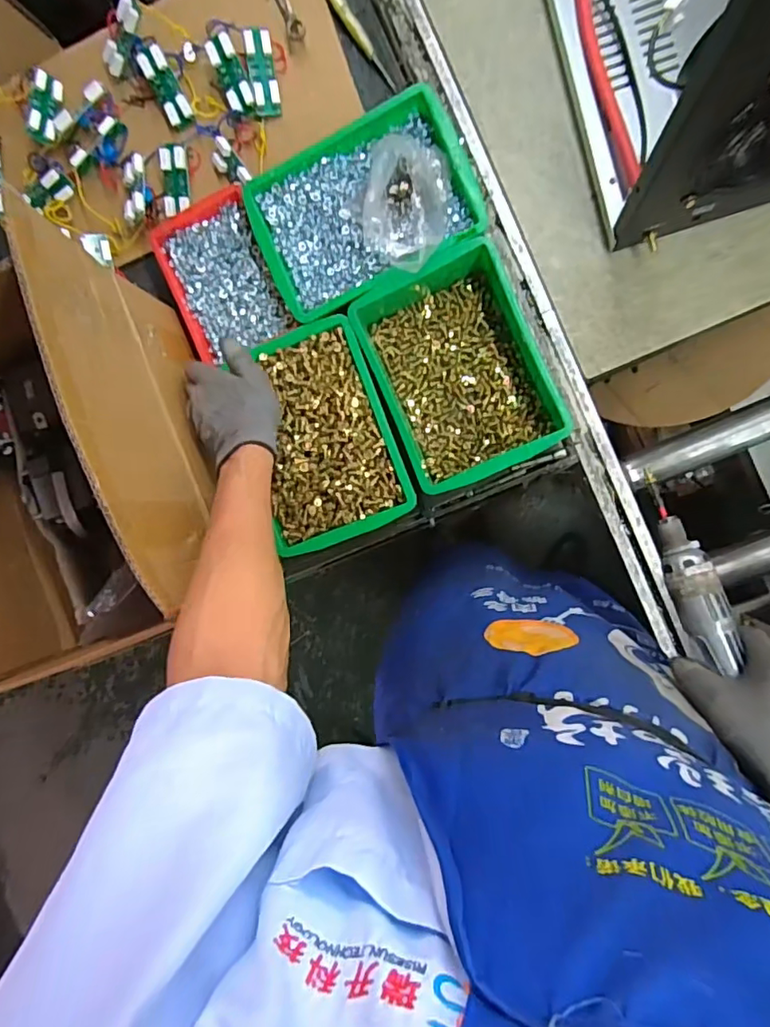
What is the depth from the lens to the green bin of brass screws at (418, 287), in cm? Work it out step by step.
Opposite edges: (411, 275), (499, 474)
True size parallel to the image plane: about 25.7 cm
Size in pixels = sqrt((499 - 411)^2 + (474 - 275)^2) = 218 px
Focal length: about 550 px
Distance = focal length * true size / size in pixels = 550 * 25.7 / 218 = 64.8 cm
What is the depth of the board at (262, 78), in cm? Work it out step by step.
Opposite edges: (253, 28), (270, 118)
True size parallel to the image plane: about 11.3 cm
Size in pixels = sqrt((270 - 253)^2 + (118 - 28)^2) = 92 px
Distance = focal length * true size / size in pixels = 550 * 11.3 / 92 = 67.6 cm
